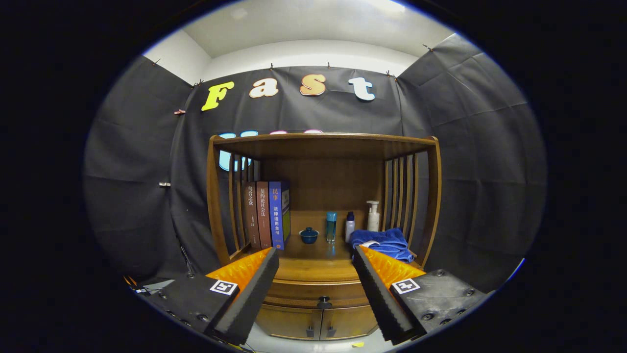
Query: How much extra distance from the camera does the spot at [373, 102] have compared with the spot at [281, 186]? Round it. Spell it out.
Result: Thirty-eight centimetres.
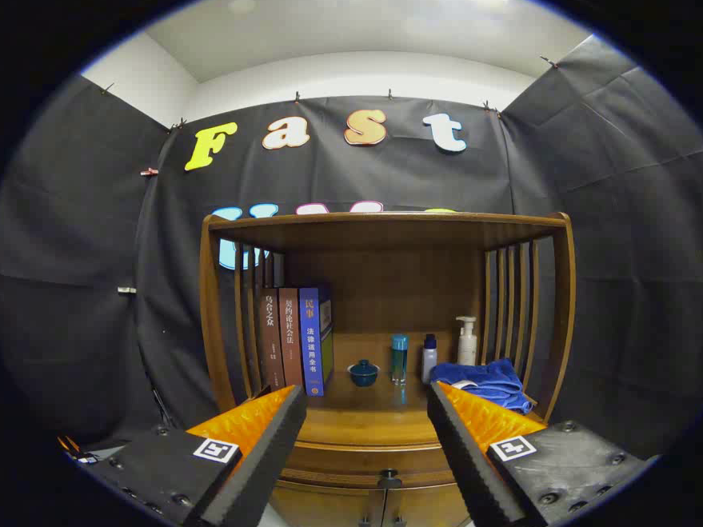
Query: How much extra distance from the camera does the white pump bottle near [465, 341] have compared with the drawer near [370, 461]? Round it. Spell it out.
Result: Twenty-five centimetres.
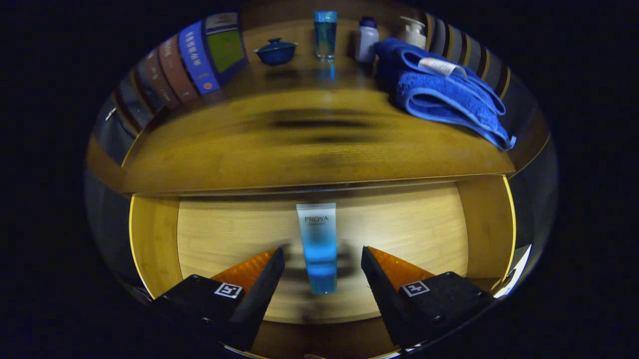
Query: How much extra distance from the camera does the pale wooden pull-out drawer near [399, 234] have compared with the folded blue towel near [439, 94]? Round it. Spell it out.
Result: Six centimetres.
